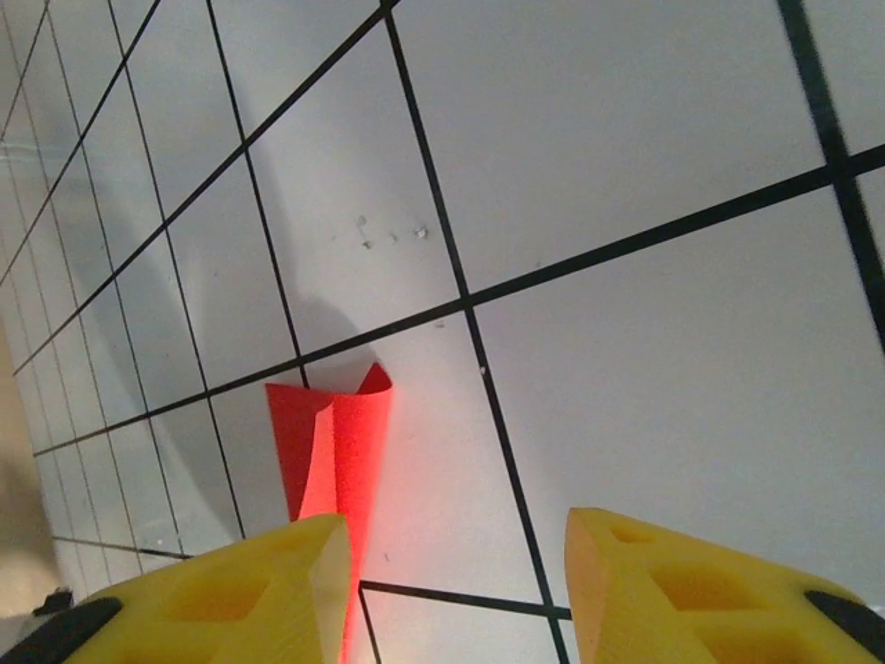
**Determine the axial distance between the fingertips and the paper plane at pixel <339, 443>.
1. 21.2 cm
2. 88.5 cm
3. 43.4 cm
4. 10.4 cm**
4

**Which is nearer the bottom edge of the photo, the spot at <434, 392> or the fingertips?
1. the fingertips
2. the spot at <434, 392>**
1

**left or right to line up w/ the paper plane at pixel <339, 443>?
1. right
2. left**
2

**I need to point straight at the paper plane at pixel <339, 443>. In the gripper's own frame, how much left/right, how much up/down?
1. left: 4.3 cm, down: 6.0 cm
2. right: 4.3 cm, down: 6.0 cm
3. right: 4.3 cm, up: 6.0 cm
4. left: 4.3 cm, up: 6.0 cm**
1

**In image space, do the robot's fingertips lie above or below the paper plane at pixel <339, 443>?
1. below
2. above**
1

